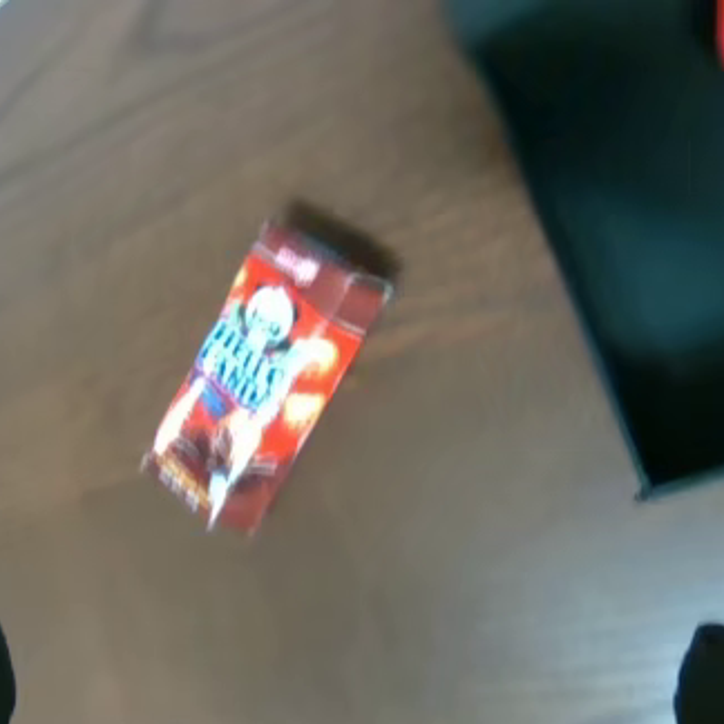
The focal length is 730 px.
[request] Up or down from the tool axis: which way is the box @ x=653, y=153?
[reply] up
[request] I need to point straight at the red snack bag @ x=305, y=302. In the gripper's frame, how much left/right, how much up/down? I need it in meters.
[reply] left 0.016 meters, then down 0.035 meters
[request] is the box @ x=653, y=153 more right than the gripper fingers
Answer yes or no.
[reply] yes
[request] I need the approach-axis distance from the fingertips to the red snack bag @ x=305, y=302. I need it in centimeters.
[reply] 25.6 centimeters
